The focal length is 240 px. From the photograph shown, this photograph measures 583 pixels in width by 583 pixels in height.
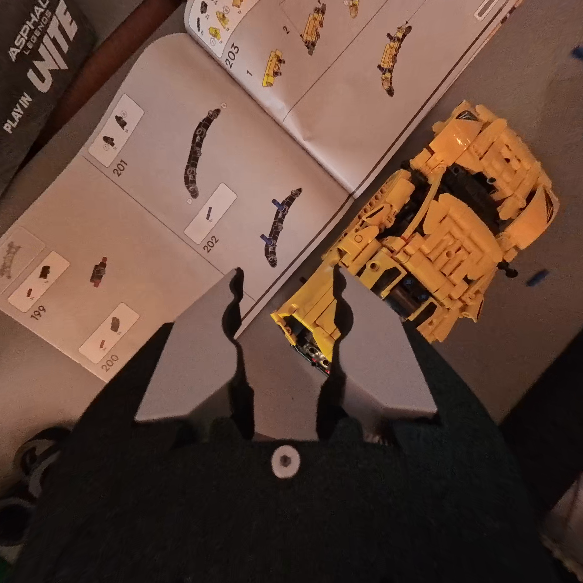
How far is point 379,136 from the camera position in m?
0.21

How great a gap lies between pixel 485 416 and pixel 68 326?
275 mm

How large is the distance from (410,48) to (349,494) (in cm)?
32.7

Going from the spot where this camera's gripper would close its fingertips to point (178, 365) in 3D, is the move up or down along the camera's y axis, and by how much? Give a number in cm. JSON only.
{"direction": "down", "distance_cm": 3.7}

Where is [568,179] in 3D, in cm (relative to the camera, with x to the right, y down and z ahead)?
(29.1, -11.8, 25.7)

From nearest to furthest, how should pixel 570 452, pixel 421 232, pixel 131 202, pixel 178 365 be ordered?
pixel 178 365, pixel 421 232, pixel 131 202, pixel 570 452

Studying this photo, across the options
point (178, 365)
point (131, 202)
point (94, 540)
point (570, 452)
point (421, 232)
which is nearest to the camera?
point (94, 540)

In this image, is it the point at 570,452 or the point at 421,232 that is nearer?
the point at 421,232

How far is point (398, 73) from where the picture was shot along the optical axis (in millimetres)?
220

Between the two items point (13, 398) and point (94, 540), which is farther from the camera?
point (13, 398)

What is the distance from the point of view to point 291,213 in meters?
0.21

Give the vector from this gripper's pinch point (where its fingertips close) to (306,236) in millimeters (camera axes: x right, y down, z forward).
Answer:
(13, -33, 58)

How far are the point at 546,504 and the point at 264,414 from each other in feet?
1.04

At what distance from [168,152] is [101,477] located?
0.22 metres

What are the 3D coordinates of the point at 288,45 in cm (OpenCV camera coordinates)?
(-0.2, -19.6, 19.5)

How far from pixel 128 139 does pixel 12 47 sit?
68 mm

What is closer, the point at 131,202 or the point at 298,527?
the point at 298,527

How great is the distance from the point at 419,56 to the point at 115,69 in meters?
0.26

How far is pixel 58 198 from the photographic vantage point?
19.6 cm

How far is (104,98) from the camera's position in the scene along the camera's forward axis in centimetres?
19.8

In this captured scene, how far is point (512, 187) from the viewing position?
0.663 ft

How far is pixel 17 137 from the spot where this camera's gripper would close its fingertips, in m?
0.22

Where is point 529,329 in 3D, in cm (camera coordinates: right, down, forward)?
(25.8, 4.2, 26.5)

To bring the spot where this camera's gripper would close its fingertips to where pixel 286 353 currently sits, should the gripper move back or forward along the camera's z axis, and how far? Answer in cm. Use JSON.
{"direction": "forward", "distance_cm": 8.2}

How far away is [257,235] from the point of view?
21.1 centimetres

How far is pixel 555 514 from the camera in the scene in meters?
0.27

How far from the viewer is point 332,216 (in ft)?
0.69
